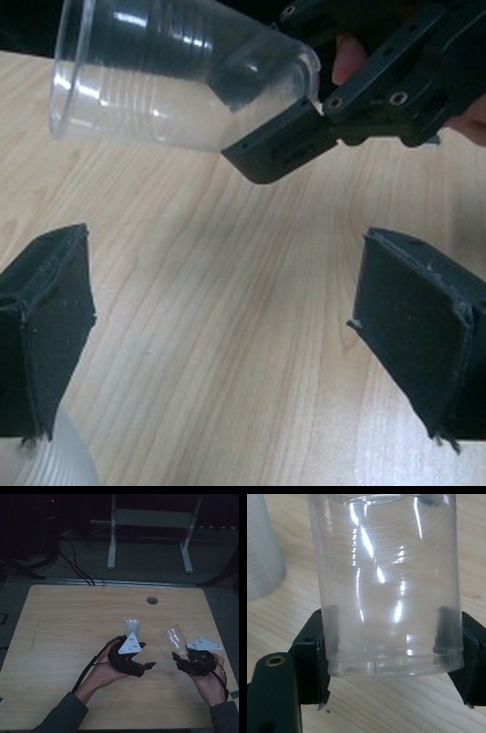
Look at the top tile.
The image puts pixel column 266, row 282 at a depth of 261 millimetres.
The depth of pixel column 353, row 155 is 356 millimetres.
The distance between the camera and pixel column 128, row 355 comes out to 221 millimetres.
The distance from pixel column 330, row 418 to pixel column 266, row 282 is 82 millimetres.
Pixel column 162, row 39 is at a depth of 144 millimetres.
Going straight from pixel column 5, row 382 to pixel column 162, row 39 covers 120 millimetres.
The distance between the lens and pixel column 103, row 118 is 153 millimetres.
